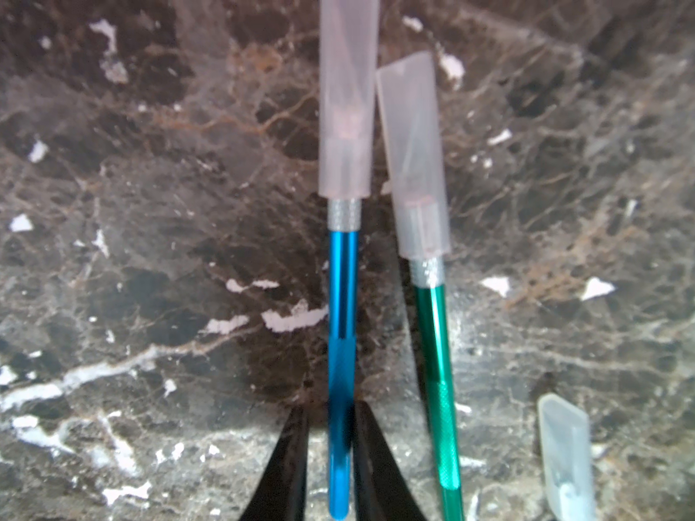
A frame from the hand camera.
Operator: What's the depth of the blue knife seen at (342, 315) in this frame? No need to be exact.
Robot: 8 cm.
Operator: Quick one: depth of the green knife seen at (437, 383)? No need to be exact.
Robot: 9 cm.
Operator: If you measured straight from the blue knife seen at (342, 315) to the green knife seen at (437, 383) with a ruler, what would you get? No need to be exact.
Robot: 3 cm.
